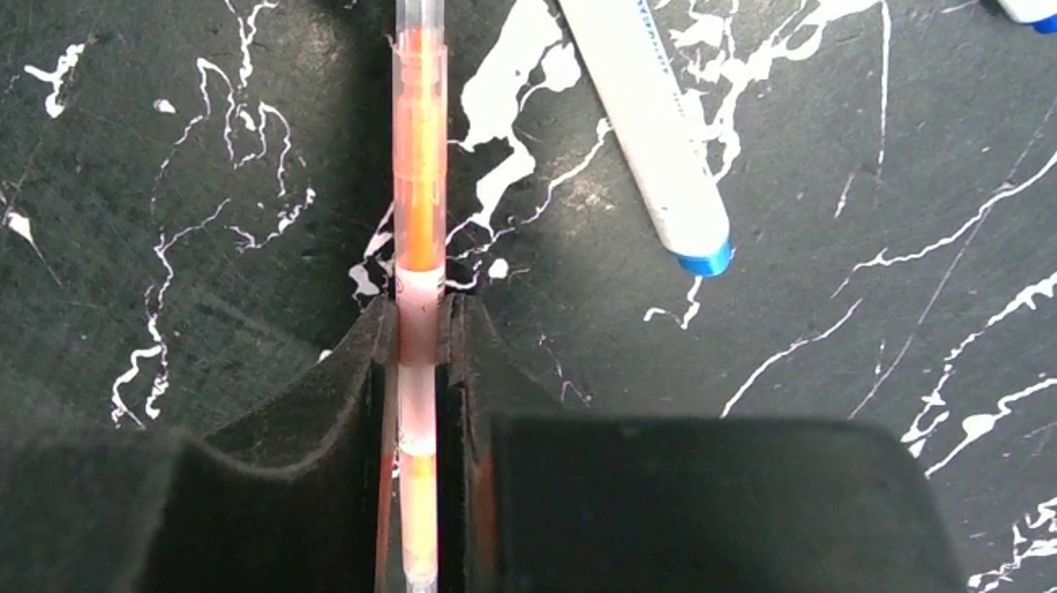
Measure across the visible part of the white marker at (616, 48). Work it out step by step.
True span ~ 1.3 cm
Endpoints: (583, 62), (657, 31)
Span in pixels = sqrt((657 - 583)**2 + (62 - 31)**2) = 80 px
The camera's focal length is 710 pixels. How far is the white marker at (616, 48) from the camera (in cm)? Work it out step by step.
Depth = focal length * true span / span in pixels = 710 * 1.3 / 80 = 11.5 cm
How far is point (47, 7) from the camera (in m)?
0.122
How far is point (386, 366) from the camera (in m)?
0.106
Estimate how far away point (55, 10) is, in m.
0.123
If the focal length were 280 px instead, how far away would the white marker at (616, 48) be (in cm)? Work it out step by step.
Depth = focal length * true span / span in pixels = 280 * 1.3 / 80 = 4.5 cm
